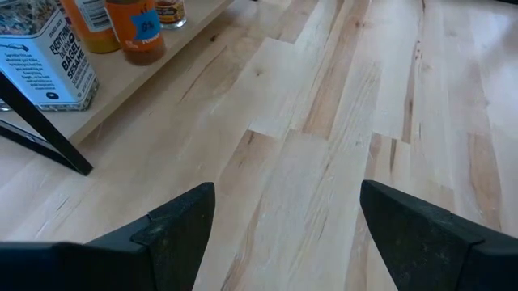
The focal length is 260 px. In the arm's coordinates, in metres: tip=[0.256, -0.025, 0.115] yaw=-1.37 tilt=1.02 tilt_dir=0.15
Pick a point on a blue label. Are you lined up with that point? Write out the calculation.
Blue label: pixel (146, 23)
Going straight down, the gripper lands at: (262, 270)
Offset right in the picture ~ -0.119 m
Offset up in the picture ~ 0.200 m
Picture right, in the arm's axes = (cos(yaw), sin(yaw)) = (cos(-1.37), sin(-1.37)) = (0.199, -0.980)
Picture up, in the arm's axes = (-sin(yaw), cos(yaw)) = (0.980, 0.199)
Move = offset right * picture right + offset up * picture up = -0.119 * (0.199, -0.980) + 0.200 * (0.980, 0.199) = (0.172, 0.156) m
Goal = tip + move = (0.256, -0.025) + (0.172, 0.156) = (0.428, 0.131) m
Length of the move = sqrt(0.172**2 + 0.156**2) = 0.232 m
Lined up (within 0.02 m)? 0.232 >= 0.02, so no
